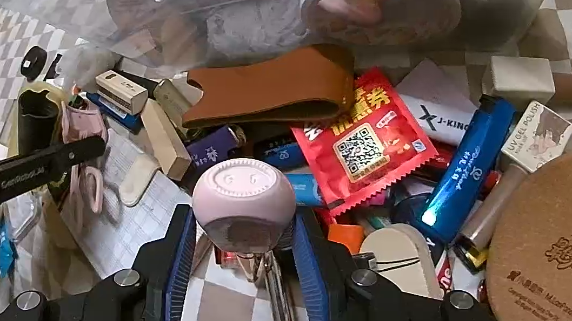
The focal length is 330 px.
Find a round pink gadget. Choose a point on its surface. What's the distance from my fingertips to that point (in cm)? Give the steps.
Where the fingertips would meet: pixel (247, 221), depth: about 12.9 cm
Round pink gadget: pixel (242, 200), depth: about 10.6 cm
Forward = object depth - fingertip depth = 10.6 - 12.9 = -2.3 cm
Right of the fingertips: about -0.2 cm
Down from the fingertips: about -1.4 cm
Straight-line distance = sqrt(forward^2 + right^2 + down^2) = sqrt((-2.3)^2 + (-0.2)^2 + (-1.4)^2) = 2.7 cm
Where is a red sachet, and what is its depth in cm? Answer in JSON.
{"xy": [371, 147], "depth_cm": 16.3}
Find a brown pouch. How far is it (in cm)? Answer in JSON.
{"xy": [305, 83], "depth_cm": 17.9}
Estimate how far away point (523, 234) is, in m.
0.105
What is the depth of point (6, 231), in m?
0.323
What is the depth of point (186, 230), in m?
0.102
